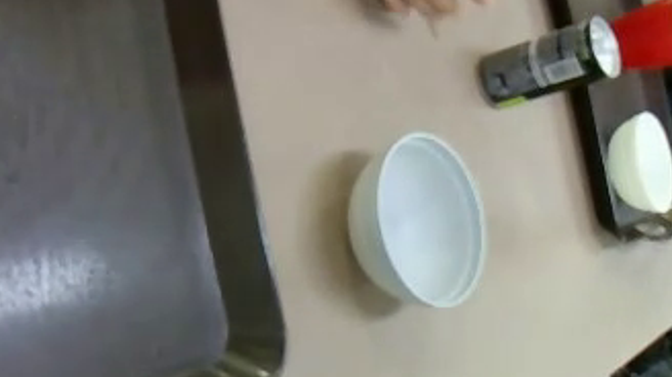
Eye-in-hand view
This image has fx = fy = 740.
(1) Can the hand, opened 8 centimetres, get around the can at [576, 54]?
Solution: yes
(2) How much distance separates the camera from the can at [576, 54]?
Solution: about 54.9 centimetres
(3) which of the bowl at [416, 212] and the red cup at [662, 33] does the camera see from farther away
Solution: the red cup
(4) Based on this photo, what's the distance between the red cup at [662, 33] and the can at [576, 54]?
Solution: about 28.9 centimetres
